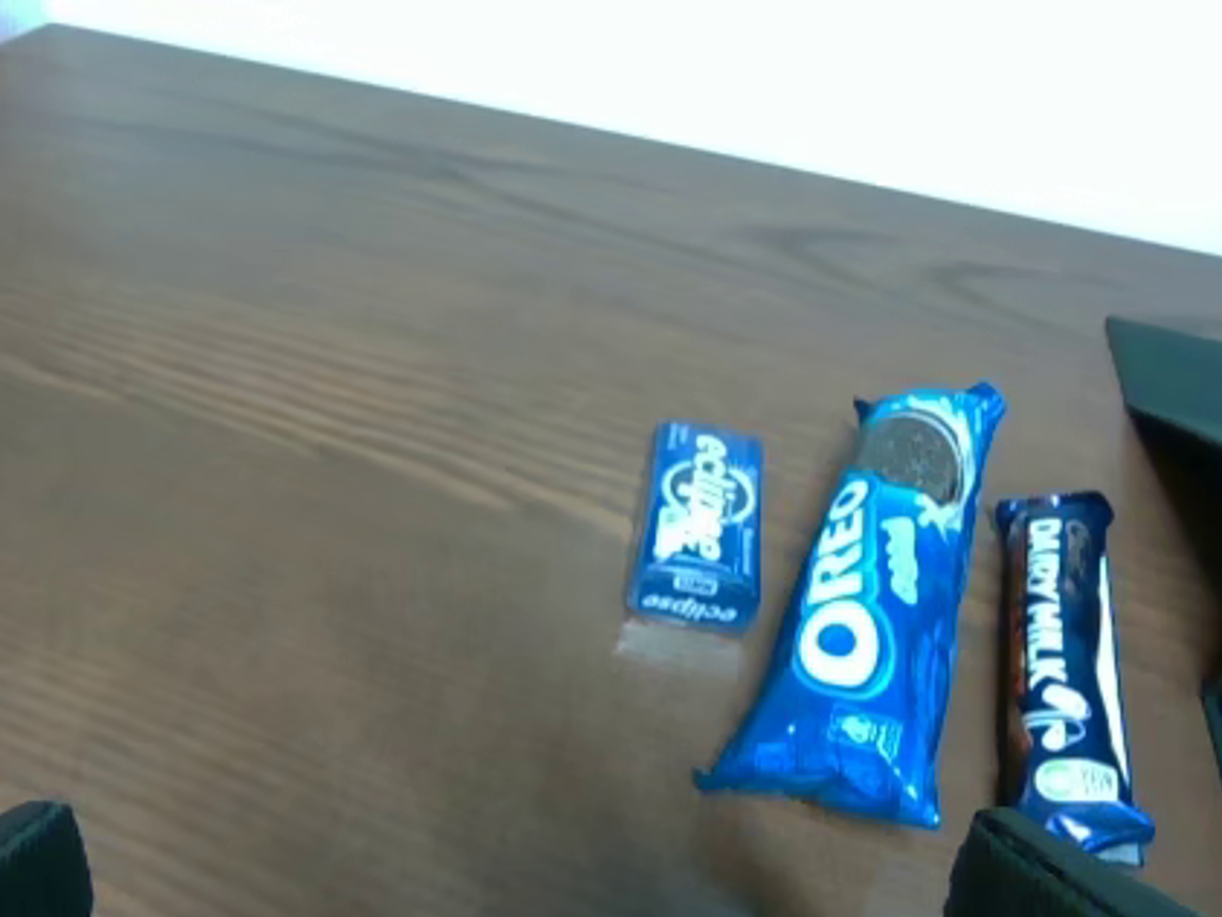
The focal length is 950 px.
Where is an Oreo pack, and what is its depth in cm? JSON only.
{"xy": [872, 605], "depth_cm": 25.9}
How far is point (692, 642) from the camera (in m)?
0.297
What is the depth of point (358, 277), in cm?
43.9
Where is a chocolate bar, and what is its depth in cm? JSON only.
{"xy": [1066, 674], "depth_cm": 26.5}
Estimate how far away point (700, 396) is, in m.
0.393
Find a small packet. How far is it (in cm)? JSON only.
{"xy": [695, 523], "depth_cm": 30.2}
